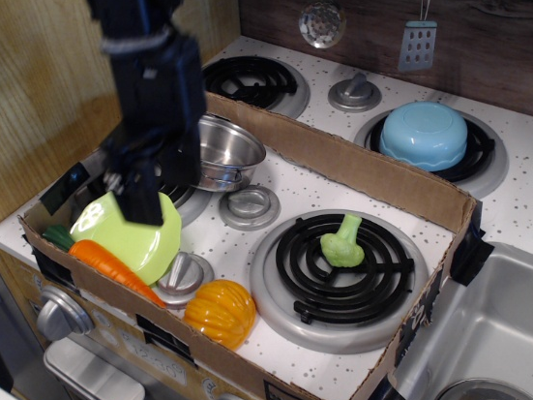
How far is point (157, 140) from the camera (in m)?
0.368
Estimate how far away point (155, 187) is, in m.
0.353
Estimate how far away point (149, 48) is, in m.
0.324
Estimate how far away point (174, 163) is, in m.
0.416
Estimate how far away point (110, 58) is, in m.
0.336
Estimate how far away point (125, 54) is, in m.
0.325
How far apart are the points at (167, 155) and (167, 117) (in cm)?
7.1
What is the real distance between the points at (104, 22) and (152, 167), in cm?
8.4
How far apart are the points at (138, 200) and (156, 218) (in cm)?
1.6
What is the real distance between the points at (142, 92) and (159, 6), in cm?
4.8
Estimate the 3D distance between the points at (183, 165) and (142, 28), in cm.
11.2
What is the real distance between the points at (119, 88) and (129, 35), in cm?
3.2
